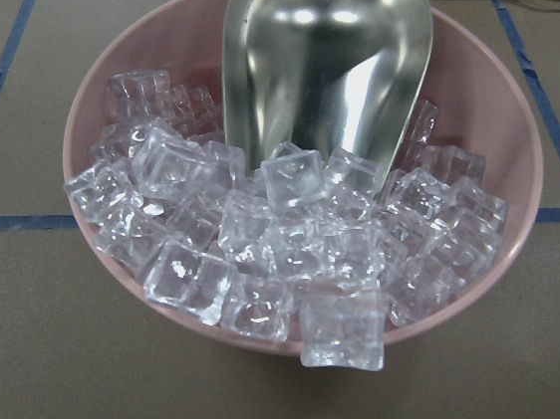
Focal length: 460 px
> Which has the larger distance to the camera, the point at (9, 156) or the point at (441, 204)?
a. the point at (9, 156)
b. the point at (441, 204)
a
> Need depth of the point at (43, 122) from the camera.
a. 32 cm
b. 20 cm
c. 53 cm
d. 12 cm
a
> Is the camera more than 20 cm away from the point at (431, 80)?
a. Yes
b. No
a
